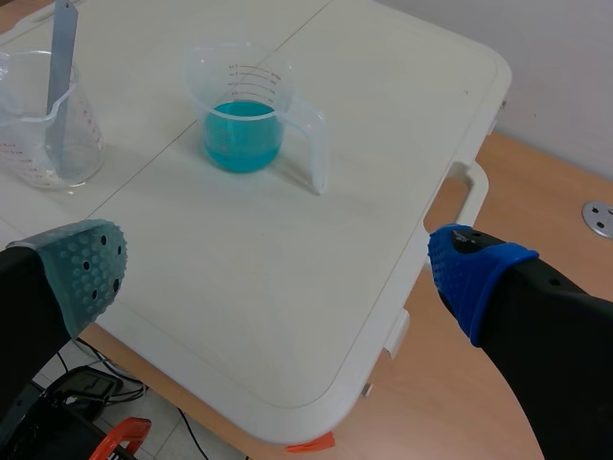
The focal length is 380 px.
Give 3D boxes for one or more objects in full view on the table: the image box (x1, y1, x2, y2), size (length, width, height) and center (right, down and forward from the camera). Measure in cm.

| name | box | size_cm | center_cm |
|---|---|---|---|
| measuring cup with blue liquid | [187, 43, 330, 195] | [13.9, 8.9, 8.5] | [-4.2, -10.8, 36.0] |

